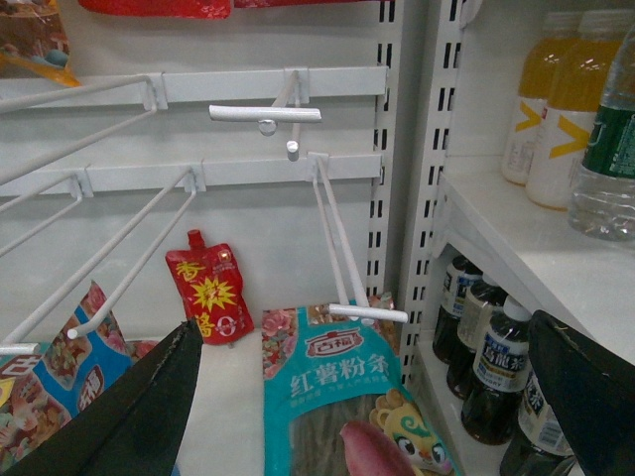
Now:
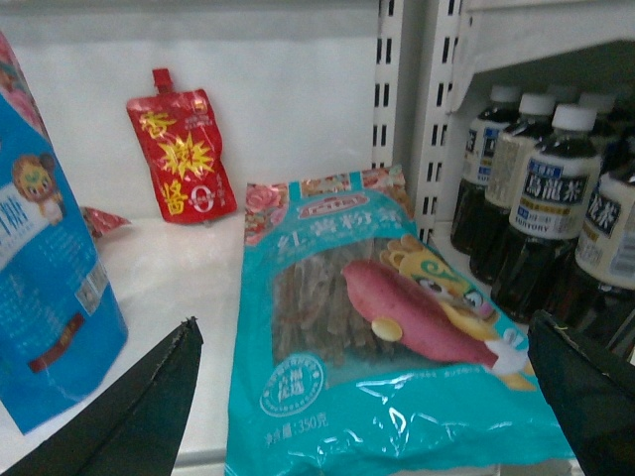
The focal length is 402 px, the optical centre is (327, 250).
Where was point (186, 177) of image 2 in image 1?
[213, 310]
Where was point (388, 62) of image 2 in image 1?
[380, 217]
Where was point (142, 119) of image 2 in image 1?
[178, 266]
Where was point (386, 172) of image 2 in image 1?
[378, 298]
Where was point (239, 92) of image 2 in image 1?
[257, 244]
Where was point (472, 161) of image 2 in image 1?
[449, 296]
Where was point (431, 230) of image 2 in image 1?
[417, 335]
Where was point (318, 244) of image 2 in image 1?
[323, 395]
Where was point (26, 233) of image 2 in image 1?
hidden
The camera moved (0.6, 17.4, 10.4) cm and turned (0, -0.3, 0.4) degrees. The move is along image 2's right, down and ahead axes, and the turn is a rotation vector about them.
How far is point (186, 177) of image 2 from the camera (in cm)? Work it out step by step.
Match in image 1: (213, 310)
Lens distortion: small
Without the rotation = (213, 310) rotated by (0, 0.3, -0.4) degrees = (216, 311)
Parallax in y = 311 − 177 = 134 px
Pixels from centre = 311 − 250 = 61 px
Depth = (focal length × move down − pixels from centre × move ahead) / parallax = (402 × 17.4 − 61 × 10.4) / 134 = (6994.8 − 634.4) / 134 = 6360.4 / 134 = 47.5 cm
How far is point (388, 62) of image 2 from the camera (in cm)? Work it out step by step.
Match in image 1: (380, 217)
Lens distortion: small
Without the rotation = (380, 217) rotated by (0, 0.3, -0.4) degrees = (382, 217)
Parallax in y = 217 − 62 = 155 px
Pixels from centre = 217 − 250 = -33 px
Depth = (focal length × move down − pixels from centre × move ahead) / parallax = (402 × 17.4 − (-33) × 10.4) / 155 = (6994.8 − (-343.2)) / 155 = 7338 / 155 = 47.3 cm
